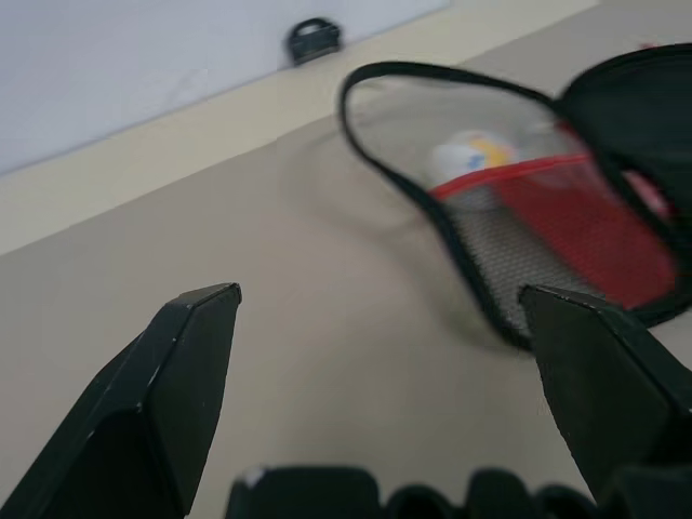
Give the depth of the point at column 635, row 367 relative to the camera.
65 mm.
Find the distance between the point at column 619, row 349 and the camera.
Looks like 69 mm.
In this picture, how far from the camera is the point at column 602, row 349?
Approximately 73 mm.
